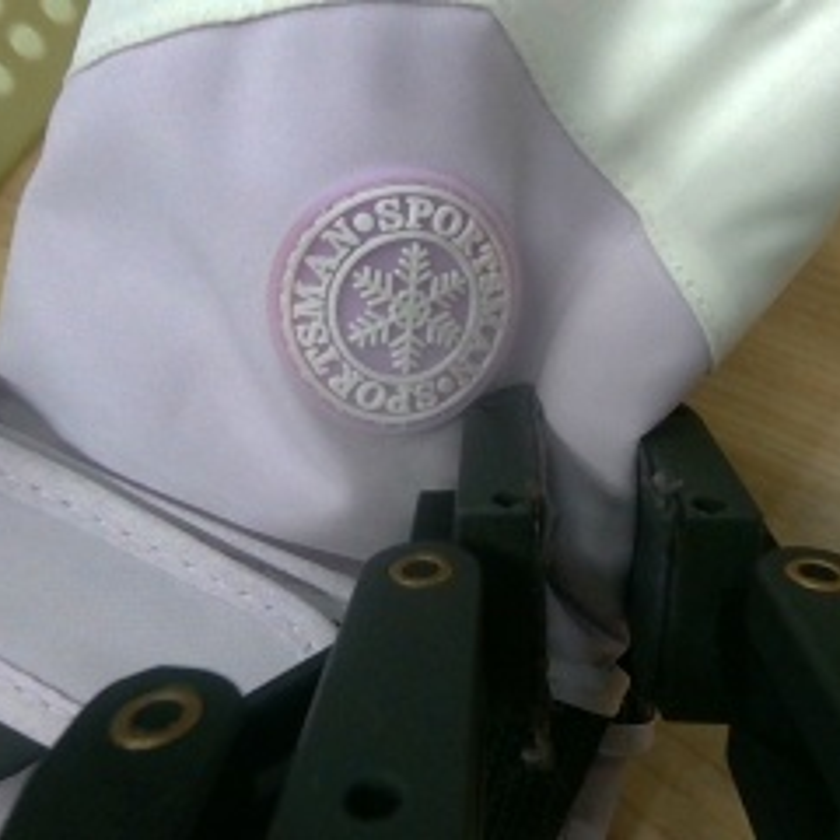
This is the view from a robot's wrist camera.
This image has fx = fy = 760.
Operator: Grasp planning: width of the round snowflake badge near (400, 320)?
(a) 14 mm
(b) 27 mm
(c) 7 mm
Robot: b
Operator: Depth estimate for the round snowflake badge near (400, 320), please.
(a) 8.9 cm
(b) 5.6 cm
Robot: a
